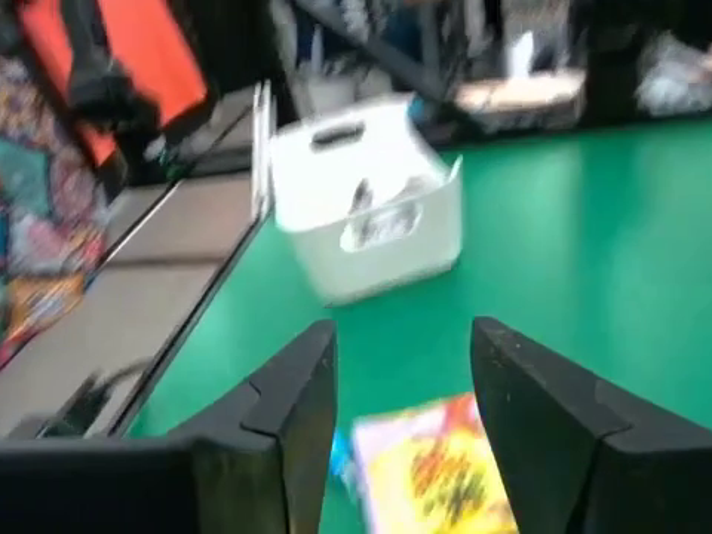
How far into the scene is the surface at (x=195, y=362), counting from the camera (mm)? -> 377 millimeters
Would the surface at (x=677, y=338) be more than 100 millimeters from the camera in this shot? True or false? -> true
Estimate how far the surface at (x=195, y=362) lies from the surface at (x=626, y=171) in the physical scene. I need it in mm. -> 408 millimeters
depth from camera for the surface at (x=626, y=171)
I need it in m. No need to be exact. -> 0.43 meters
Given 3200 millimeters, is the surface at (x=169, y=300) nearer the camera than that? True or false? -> true
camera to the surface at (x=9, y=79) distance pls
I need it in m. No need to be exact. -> 2.09 meters
